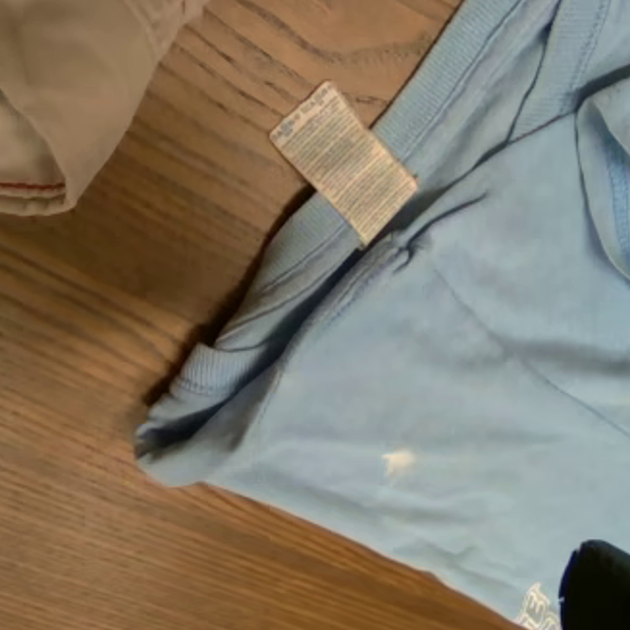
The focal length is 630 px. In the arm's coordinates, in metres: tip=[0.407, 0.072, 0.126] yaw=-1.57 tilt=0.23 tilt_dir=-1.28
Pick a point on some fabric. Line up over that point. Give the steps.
Fabric: pixel (498, 390)
Spot straight below the gripper: (187, 293)
Gap right in the picture ≈ 0.123 m
Gap up in the picture ≈ -0.046 m
Picture right, in the arm's axes = (cos(yaw), sin(yaw)) = (cos(-1.57), sin(-1.57)) = (0.001, -1.000)
Picture up, in the arm's axes = (-sin(yaw), cos(yaw)) = (1.000, 0.001)
Move = gap right * picture right + gap up * picture up = 0.123 * (0.001, -1.000) + (-0.046) * (1.000, 0.001) = (-0.046, -0.123) m
Target = tip + move = (0.407, 0.072) + (-0.046, -0.123) = (0.361, -0.051) m
Distance to move = sqrt((-0.046)^2 + (-0.123)^2) = 0.131 m
Lined up before the move (within 0.02 m)? 0.131 >= 0.02, so no
